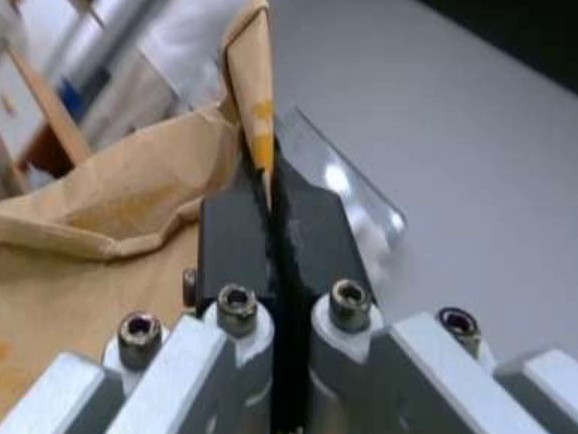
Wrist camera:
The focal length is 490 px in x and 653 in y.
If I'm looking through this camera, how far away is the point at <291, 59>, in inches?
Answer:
The depth is 196.9 inches.
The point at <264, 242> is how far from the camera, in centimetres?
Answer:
Depth: 10.4 centimetres.
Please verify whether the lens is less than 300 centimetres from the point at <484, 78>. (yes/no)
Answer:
no
